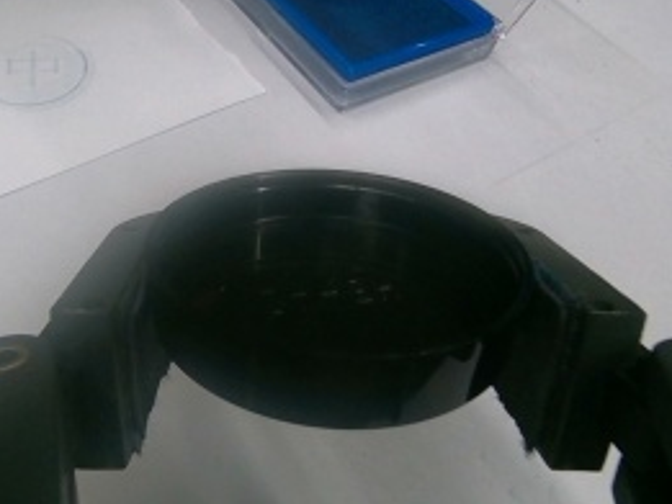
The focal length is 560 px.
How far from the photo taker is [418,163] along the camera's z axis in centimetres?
20.8

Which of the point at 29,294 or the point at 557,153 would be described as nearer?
the point at 29,294

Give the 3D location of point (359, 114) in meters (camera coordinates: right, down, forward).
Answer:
(0.008, -0.053, 0.216)

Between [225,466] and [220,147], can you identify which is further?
[220,147]

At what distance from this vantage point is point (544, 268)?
0.292 feet

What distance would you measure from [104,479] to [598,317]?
110mm

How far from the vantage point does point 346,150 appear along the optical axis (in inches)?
8.02

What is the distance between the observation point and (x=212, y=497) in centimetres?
13.0

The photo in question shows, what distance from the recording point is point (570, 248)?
0.201m

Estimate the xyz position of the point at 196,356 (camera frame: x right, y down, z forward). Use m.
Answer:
(-0.020, 0.015, 0.078)

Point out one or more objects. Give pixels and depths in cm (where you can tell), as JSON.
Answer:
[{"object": "faint round blue imprint", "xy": [32, 65], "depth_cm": 19.2}, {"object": "round black cap", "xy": [336, 281]}]

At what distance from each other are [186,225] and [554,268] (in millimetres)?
63

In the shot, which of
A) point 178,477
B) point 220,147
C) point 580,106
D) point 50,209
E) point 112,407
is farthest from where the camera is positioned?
point 580,106

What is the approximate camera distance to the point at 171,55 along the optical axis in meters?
0.211

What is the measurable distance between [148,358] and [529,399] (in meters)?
0.057

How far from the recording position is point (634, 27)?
30.0 centimetres

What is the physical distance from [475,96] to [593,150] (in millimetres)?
51

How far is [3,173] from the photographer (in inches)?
6.48
